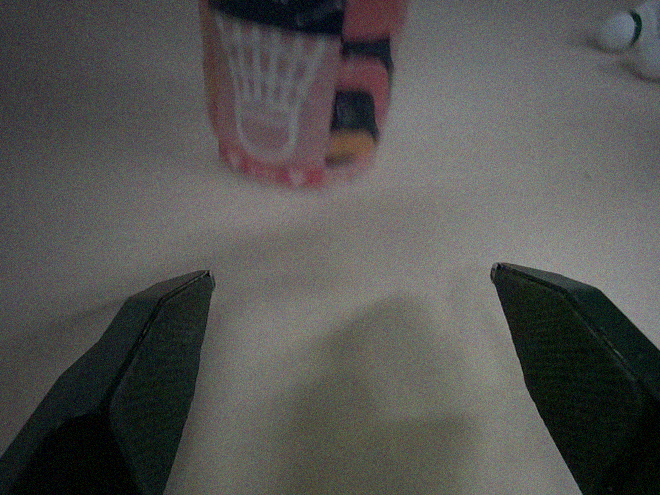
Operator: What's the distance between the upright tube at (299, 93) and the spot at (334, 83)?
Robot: 1.1 cm
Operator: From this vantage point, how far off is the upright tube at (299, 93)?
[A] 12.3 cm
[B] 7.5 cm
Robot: [A] 12.3 cm
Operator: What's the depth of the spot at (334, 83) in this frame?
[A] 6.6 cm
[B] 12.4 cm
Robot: [B] 12.4 cm
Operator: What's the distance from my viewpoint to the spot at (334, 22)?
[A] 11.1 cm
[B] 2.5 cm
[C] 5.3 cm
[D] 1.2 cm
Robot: [A] 11.1 cm
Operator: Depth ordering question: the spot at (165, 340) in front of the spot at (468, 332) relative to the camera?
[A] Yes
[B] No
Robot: [A] Yes
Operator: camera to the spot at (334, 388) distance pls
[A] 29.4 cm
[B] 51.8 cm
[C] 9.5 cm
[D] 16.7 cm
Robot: [C] 9.5 cm
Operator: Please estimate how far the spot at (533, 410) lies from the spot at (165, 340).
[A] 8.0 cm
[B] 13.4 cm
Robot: [A] 8.0 cm
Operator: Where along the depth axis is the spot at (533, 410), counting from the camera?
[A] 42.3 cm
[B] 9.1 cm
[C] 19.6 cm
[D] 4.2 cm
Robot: [B] 9.1 cm
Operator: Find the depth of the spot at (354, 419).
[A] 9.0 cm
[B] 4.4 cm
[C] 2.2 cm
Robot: [A] 9.0 cm
